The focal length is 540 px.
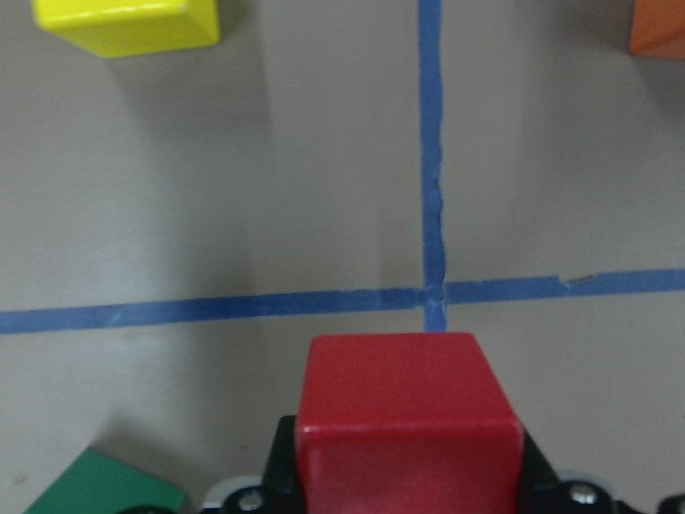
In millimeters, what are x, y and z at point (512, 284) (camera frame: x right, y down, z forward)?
(74, 12, 235)

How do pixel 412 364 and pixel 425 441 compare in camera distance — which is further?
pixel 412 364

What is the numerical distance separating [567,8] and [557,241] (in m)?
0.10

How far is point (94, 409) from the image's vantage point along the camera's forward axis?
0.799 ft

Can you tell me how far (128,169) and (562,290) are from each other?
193 mm

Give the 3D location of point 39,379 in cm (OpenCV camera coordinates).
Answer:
(-13.4, 5.4, 24.2)

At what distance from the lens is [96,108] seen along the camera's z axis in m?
0.23

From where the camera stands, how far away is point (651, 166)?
0.745ft

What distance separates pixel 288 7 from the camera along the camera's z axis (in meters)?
0.22

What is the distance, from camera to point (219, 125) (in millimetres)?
225

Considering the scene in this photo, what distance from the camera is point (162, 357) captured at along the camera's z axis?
0.24 meters

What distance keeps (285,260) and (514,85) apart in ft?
0.40

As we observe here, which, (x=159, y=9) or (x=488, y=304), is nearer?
(x=159, y=9)

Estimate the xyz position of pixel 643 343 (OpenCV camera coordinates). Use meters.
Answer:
(0.135, 0.039, 0.239)

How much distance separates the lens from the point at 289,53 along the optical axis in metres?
0.22

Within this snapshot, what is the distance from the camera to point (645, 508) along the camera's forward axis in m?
0.25

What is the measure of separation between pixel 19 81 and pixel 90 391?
0.14m

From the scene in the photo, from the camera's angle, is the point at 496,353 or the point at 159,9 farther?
the point at 496,353

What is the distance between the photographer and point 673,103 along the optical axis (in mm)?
223

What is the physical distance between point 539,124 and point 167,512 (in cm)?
19.7

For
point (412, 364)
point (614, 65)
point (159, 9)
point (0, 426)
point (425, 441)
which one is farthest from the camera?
point (0, 426)

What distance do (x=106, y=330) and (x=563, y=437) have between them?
210mm

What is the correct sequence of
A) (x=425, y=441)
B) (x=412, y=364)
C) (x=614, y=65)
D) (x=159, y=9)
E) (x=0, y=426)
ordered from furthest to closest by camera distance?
(x=0, y=426), (x=614, y=65), (x=159, y=9), (x=412, y=364), (x=425, y=441)
